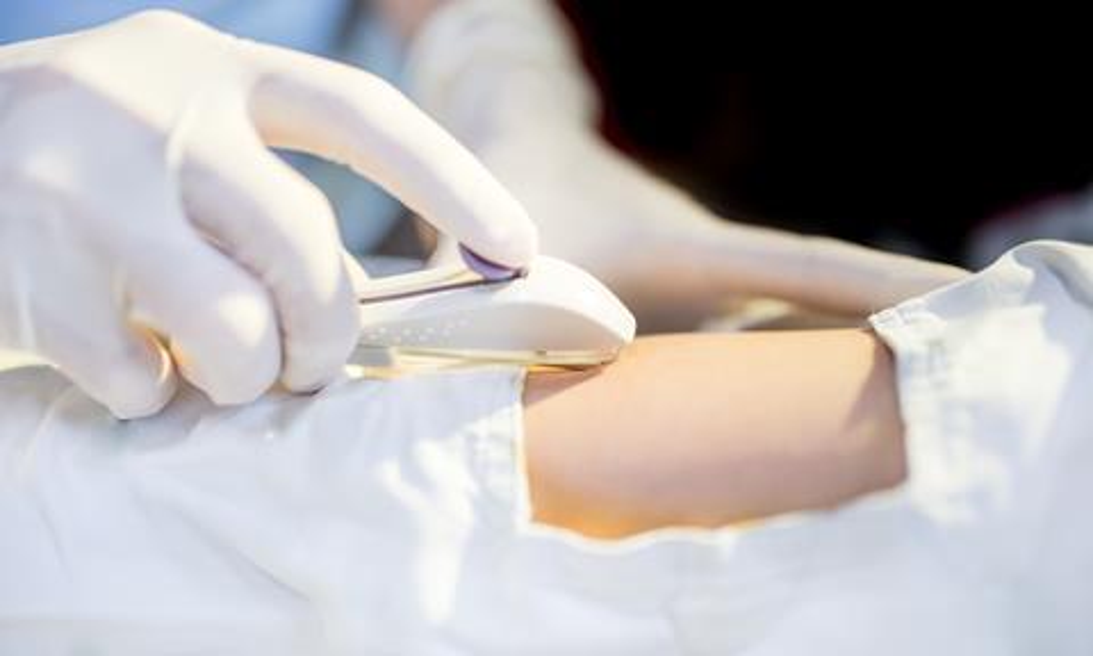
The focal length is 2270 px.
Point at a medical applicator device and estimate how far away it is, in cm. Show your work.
Location: (497, 315)
Edges: (360, 310), (634, 320)
Apparent size = √((634 − 360)² + (320 − 310)²) = 274 px
Actual size ≈ 6.8 cm
Distance from the camera = focal length × actual size / apparent size = 2270 × 6.8 / 274 = 56.3 cm
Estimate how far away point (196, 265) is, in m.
0.525
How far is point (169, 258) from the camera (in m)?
0.524
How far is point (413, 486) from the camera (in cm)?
53.6
